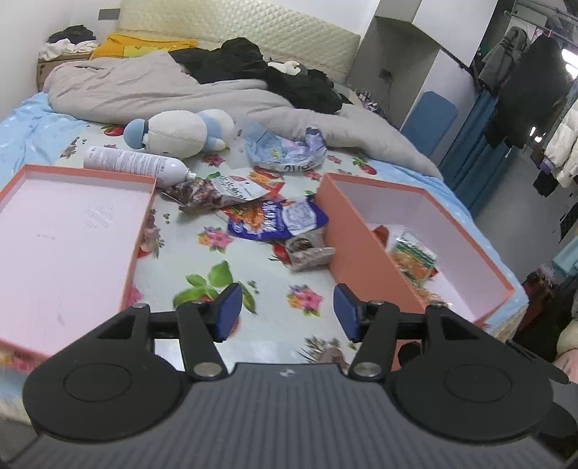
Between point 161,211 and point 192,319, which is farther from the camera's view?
point 161,211

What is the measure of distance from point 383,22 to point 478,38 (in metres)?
0.84

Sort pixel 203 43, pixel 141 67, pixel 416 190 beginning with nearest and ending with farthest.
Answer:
pixel 416 190 → pixel 141 67 → pixel 203 43

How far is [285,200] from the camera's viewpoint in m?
0.54

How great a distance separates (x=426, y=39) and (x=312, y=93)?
57.61 inches

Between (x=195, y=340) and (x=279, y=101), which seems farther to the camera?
(x=279, y=101)

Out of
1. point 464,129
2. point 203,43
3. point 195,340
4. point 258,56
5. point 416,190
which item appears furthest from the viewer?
point 464,129

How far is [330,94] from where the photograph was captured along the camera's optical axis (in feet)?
3.24

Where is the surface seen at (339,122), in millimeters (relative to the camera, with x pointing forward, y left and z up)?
(888, -177, 367)

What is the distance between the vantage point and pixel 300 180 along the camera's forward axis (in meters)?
0.66

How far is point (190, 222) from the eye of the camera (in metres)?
0.44

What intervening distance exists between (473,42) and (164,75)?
224.8cm

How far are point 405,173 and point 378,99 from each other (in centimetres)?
150.3

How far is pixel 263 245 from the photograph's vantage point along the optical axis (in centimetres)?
45.9

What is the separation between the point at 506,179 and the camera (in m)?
1.82

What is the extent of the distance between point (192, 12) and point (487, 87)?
6.589 ft

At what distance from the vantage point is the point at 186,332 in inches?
3.06

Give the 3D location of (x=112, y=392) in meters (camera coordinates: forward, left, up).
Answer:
(0.043, 0.040, -0.038)

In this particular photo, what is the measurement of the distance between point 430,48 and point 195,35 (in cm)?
175.8

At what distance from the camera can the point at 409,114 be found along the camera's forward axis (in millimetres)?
1865

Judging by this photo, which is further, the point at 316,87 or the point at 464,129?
the point at 464,129

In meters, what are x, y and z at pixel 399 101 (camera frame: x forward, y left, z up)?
(1.950, -0.927, 1.051)

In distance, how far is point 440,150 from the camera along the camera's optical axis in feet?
7.35
